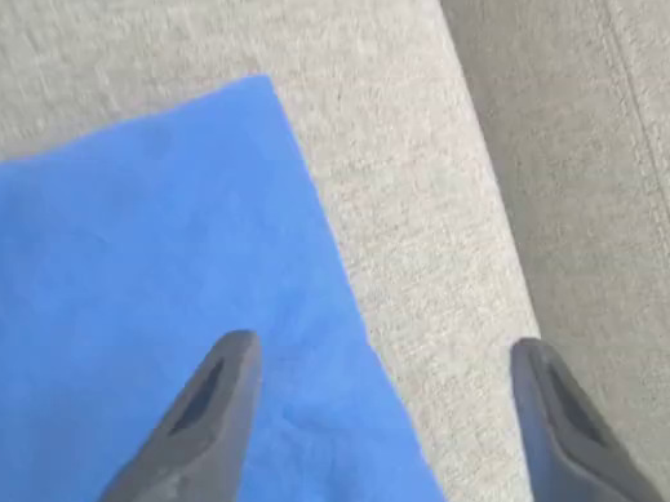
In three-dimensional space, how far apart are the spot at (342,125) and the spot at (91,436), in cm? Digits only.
11.3

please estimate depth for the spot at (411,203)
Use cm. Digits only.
21.1

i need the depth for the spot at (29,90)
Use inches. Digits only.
5.7

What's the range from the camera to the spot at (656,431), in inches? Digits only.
11.2

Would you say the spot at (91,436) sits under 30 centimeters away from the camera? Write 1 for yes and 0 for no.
1

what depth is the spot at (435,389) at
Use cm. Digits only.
20.3

